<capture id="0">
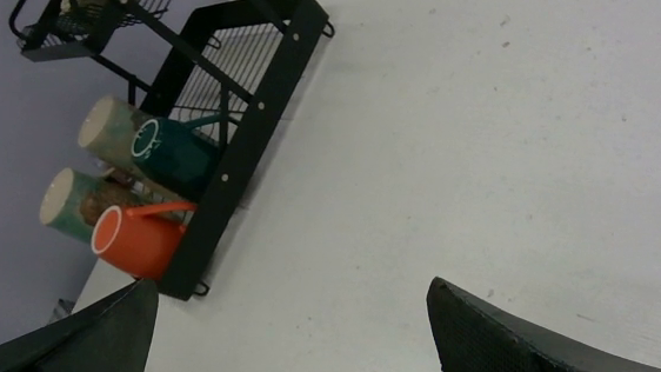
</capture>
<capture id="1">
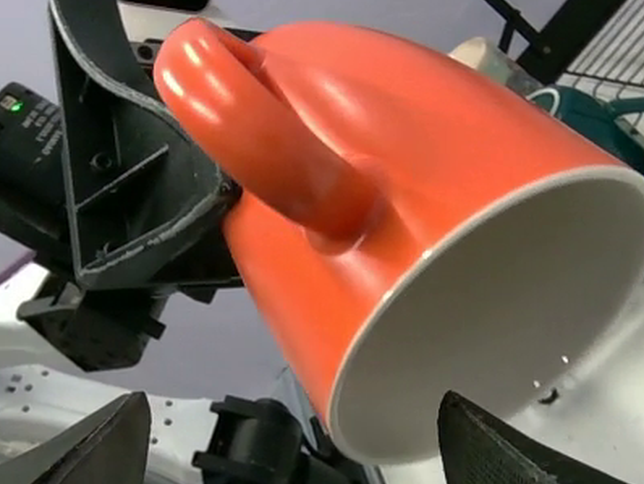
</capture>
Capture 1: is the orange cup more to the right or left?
right
